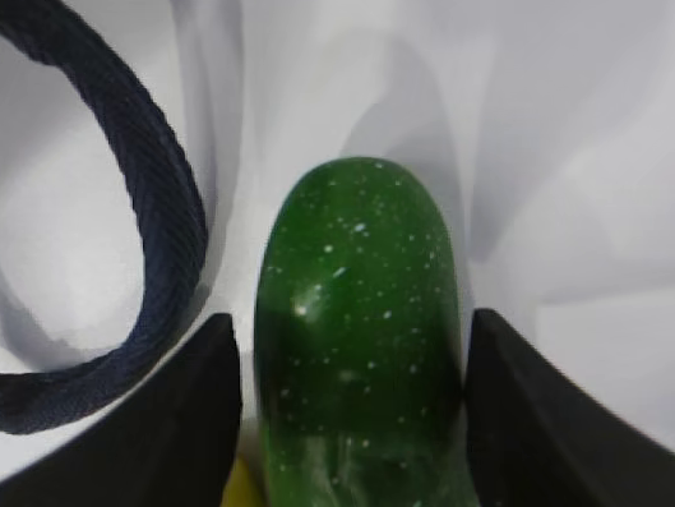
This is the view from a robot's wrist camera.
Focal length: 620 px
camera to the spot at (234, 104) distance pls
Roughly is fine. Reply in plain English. I'd estimate 0.15 meters.
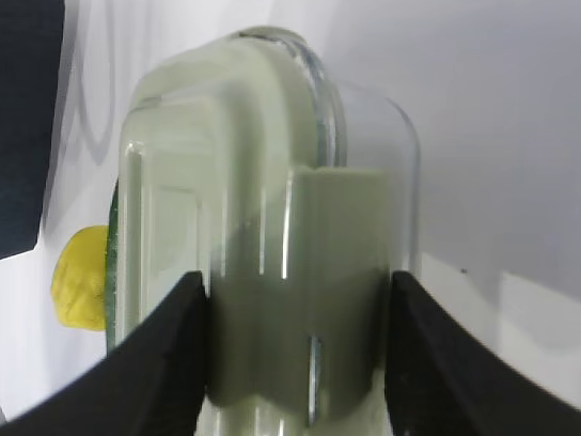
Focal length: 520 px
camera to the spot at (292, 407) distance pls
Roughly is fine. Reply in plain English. I'd estimate 0.10 meters.
